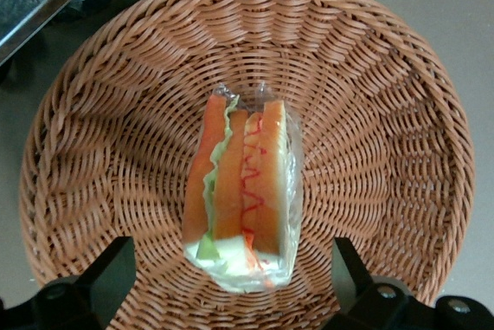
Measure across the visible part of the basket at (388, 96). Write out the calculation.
Actual size: about 28.3 cm
Edges: (23, 154), (473, 154)
Apparent size = 473 - 23 = 450 px
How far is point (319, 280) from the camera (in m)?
0.278
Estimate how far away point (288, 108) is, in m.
0.240
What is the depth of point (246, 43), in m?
0.236
